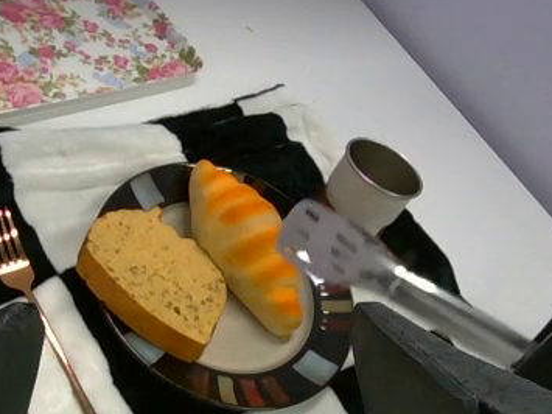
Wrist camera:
Prompt: From the wrist camera view, how far is the ribbed orange toy croissant seen at [235, 224] from the fingertips? Tell me briefly.
Response: The ribbed orange toy croissant seen at [235, 224] is 0.318m away.

Prompt: quick check: the slice seen at [148, 274] left or right of the tool tip
Tell me briefly.
Response: That's left.

Prompt: 0.07m forward along the gripper axis — would that still leave it short of the slice seen at [148, 274]? Yes or no?
Response: Yes.

